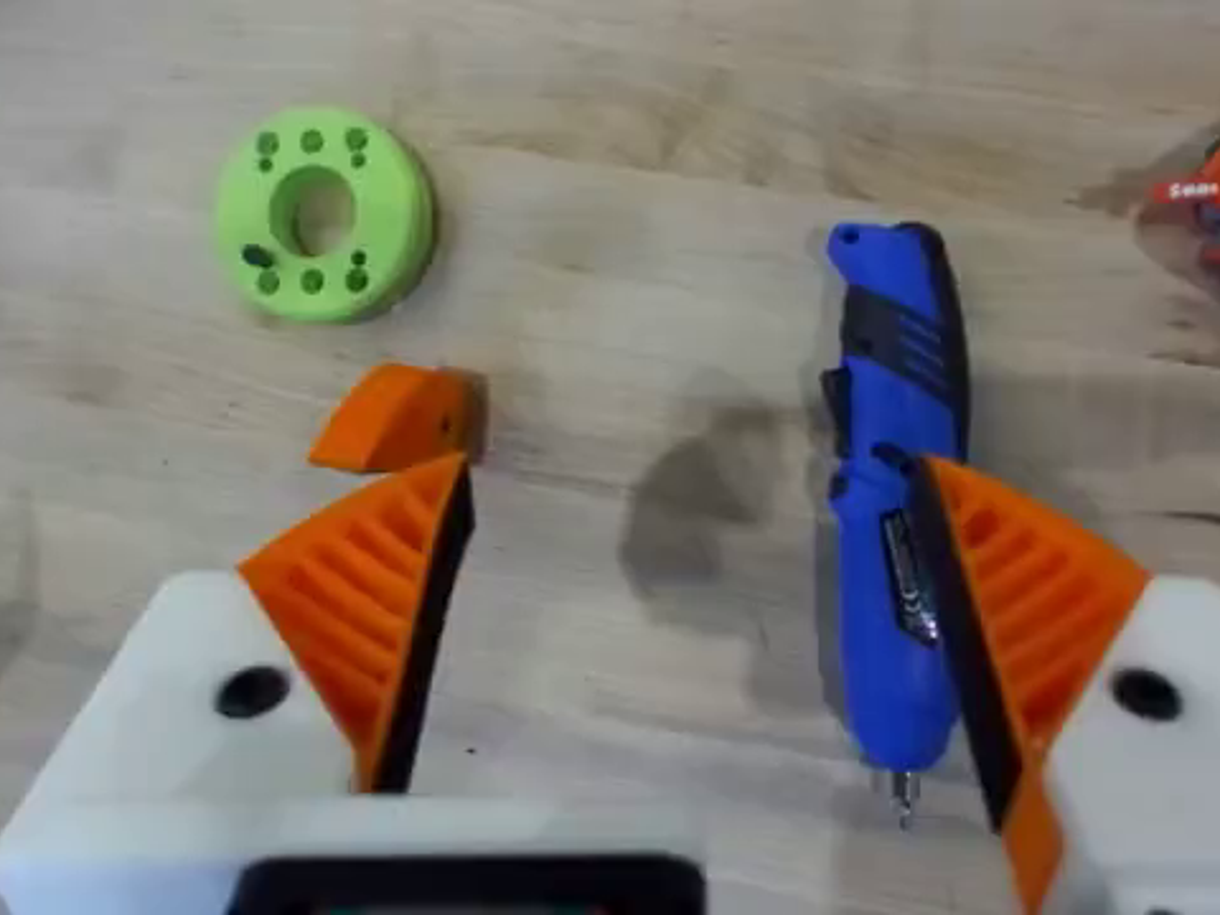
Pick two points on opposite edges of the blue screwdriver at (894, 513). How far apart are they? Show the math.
True size ≈ 21.8 cm
Opposite edges: (894, 227), (894, 806)
Apparent size = 806 - 227 = 579 px
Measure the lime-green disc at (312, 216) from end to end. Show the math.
True size ≈ 8.9 cm
Opposite edges: (217, 216), (433, 216)
Apparent size = 433 - 217 = 216 px
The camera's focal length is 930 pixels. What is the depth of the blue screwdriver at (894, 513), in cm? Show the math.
Depth = focal length × true size / apparent size = 930 × 21.8 / 579 = 35.0 cm
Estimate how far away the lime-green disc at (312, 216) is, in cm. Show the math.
Depth = focal length × true size / apparent size = 930 × 8.9 / 216 = 38.3 cm
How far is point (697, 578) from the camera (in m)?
0.383
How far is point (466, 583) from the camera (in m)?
0.392
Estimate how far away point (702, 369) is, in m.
0.383
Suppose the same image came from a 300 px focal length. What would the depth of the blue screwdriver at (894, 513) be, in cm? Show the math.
Depth = focal length × true size / apparent size = 300 × 21.8 / 579 = 11.3 cm
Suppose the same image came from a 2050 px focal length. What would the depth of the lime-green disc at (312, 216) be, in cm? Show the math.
Depth = focal length × true size / apparent size = 2050 × 8.9 / 216 = 84.5 cm
